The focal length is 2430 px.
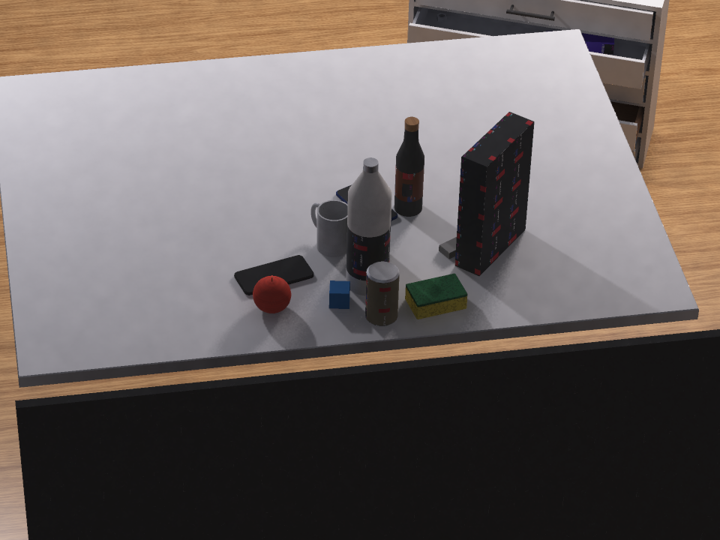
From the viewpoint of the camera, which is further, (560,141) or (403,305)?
(560,141)

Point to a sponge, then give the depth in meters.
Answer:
(436, 296), 4.913 meters

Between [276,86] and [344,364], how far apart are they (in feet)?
3.00

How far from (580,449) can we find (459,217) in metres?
0.58

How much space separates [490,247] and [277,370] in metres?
1.24

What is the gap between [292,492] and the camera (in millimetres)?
4605

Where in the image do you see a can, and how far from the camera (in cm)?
(382, 293), 483.9 cm

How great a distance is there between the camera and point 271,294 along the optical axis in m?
4.88

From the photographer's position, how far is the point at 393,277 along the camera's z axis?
483.0 centimetres

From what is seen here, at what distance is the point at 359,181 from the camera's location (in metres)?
4.82

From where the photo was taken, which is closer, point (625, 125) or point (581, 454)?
point (581, 454)

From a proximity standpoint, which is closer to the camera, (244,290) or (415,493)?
(415,493)

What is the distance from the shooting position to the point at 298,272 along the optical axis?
16.440 ft

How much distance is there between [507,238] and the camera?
507.8 centimetres

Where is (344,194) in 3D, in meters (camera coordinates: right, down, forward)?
(-0.033, -0.162, 5.213)

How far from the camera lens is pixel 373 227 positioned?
15.934 feet

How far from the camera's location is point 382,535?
4725 mm

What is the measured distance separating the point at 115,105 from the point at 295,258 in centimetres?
67.9

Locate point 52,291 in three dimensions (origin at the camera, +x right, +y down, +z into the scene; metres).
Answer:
(-0.629, 0.044, 4.962)
